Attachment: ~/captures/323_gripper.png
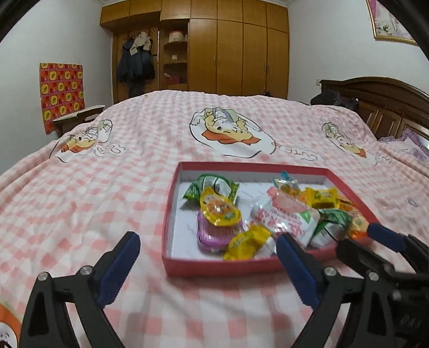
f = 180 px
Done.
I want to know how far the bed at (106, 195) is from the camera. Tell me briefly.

21.9 centimeters.

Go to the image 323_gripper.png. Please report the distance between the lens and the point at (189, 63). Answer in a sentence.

I'd estimate 218.4 centimeters.

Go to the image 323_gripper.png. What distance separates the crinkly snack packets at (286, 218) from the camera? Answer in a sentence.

It's about 17.2 centimeters away.

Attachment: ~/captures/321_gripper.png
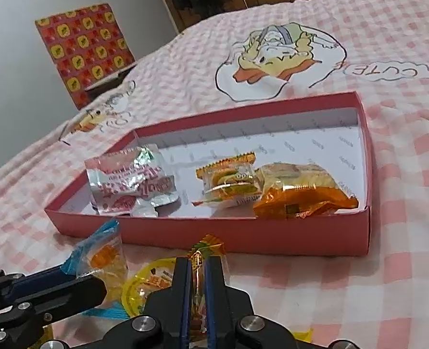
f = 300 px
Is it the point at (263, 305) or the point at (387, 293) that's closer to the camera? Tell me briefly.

Looks like the point at (387, 293).

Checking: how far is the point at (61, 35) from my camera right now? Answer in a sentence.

It's 186.1 centimeters away.

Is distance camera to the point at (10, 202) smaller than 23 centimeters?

No.

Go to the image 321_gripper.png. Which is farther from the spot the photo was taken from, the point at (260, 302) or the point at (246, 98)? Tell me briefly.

The point at (246, 98).

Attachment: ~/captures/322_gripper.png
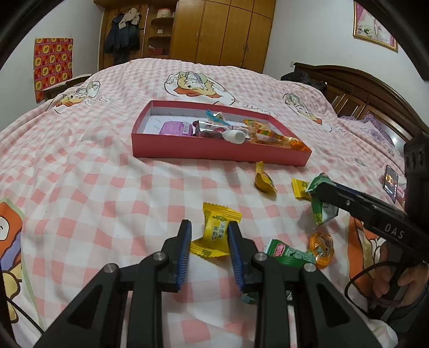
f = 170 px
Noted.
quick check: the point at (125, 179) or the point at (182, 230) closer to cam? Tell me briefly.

Looks like the point at (182, 230).

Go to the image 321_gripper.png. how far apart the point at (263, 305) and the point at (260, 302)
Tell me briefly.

Approximately 0.3 centimeters.

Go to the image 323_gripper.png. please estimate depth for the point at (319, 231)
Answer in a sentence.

The point at (319, 231) sits about 15.8 centimeters away.

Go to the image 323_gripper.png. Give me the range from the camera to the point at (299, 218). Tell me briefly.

Estimated at 17.1 centimeters.

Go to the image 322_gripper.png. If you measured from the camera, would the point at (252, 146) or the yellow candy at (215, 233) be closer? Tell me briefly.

Going with the yellow candy at (215, 233).

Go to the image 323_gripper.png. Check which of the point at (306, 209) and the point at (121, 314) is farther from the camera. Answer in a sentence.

The point at (306, 209) is the farther one.

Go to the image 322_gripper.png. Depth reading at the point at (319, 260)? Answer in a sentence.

It's 11.7 centimeters away.

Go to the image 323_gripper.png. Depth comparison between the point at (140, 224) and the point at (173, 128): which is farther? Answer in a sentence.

My answer is the point at (173, 128).

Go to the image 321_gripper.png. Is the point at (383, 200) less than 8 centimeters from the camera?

No.

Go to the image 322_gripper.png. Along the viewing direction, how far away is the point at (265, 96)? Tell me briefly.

65.6 centimeters.

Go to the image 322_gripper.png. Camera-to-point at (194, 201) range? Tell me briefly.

Close to 15.8 centimeters.

